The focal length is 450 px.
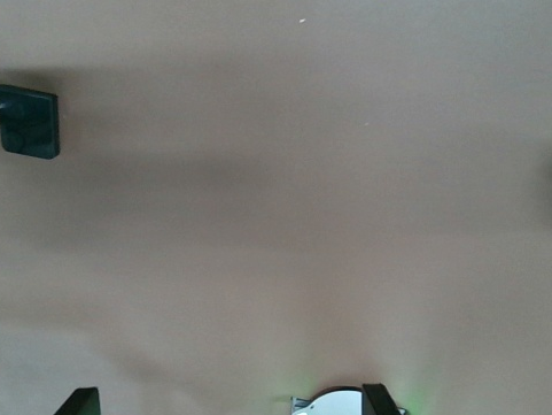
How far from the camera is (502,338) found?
2.119 feet

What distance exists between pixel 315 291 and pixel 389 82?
0.984 ft

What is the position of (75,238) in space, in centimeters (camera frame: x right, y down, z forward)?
(-29.5, 4.5, 63.8)

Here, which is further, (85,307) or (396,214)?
(85,307)

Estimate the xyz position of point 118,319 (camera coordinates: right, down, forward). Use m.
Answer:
(-0.253, 0.179, 0.694)

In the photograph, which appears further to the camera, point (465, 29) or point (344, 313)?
point (344, 313)

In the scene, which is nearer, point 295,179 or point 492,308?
point 295,179

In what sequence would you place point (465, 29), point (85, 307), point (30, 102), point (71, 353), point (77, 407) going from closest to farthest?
point (77, 407) → point (465, 29) → point (30, 102) → point (85, 307) → point (71, 353)

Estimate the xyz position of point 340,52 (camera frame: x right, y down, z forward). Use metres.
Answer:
(0.071, -0.172, 0.505)

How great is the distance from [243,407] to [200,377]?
0.10 metres

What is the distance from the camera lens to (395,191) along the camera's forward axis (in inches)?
22.30

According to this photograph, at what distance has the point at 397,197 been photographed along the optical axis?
57.0 centimetres

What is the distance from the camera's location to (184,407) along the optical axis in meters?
0.77

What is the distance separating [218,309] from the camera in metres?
0.67

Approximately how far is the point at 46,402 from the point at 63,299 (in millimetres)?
265

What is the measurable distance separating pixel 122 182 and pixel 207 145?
0.13m

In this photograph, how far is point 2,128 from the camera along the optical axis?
55.6cm

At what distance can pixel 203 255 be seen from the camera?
63.0cm

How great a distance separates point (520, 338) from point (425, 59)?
42.6 centimetres

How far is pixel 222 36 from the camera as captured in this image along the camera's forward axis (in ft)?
1.66

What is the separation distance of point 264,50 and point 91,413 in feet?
1.47

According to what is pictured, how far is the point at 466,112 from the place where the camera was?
0.52 metres

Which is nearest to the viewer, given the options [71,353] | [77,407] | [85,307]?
[77,407]
